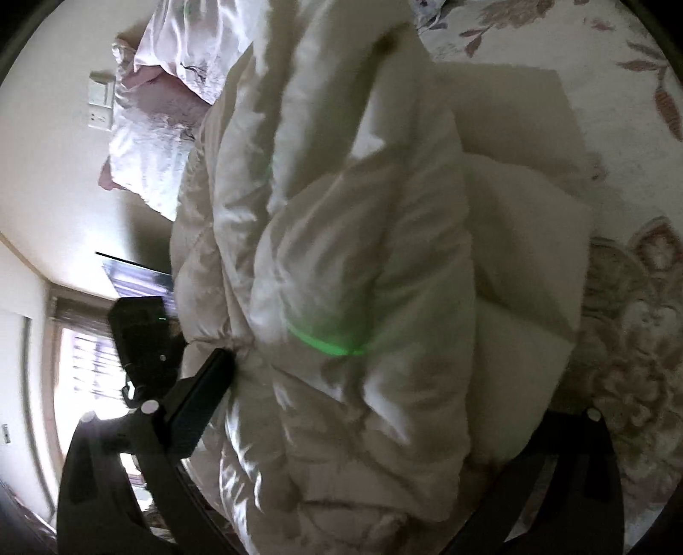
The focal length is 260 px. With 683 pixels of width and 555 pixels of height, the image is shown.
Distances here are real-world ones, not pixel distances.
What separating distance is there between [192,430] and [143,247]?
3.665 feet

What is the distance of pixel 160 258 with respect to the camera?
0.921 m

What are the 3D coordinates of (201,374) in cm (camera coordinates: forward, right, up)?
(8.9, -5.5, -3.8)

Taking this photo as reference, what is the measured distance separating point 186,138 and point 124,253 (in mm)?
796

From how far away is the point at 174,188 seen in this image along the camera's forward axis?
47.5 cm

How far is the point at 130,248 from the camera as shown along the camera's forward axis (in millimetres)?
834

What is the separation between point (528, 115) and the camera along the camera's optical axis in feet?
0.211

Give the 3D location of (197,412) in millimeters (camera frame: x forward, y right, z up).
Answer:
(77, -53, -49)

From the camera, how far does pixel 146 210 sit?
755 millimetres

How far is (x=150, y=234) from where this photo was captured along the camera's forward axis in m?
0.841

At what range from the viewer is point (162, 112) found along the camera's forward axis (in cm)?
31.4

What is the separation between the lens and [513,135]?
7.0cm

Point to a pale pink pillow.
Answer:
(150, 111)

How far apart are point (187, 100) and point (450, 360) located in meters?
0.514

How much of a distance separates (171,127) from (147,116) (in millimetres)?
64
